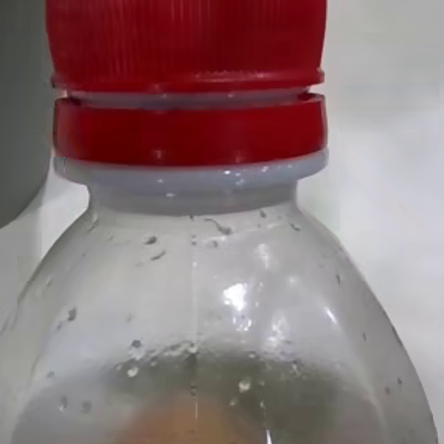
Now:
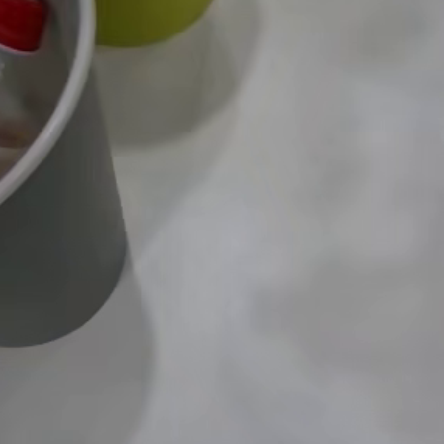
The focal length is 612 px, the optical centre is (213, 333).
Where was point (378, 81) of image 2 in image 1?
[357, 137]
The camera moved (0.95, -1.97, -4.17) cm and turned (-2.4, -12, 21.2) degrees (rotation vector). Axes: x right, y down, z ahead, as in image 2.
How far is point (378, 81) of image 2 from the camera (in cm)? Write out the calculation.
Same point in image 1: (357, 137)
Lens distortion: small
Without the rotation = (357, 137) rotated by (2.4, 12, -21.2) degrees = (407, 29)
Parallax in y = 29 - 81 = -52 px
Pixels from centre = 29 - 333 = -304 px
Depth = (focal length * move down - pixels from centre * move ahead) / parallax = (612 * (-1.97) - (-304) * (-4.17)) / (-52) = (-1205.64 - 1267.68) / (-52) = -2473.32 / (-52) = 47.6 cm
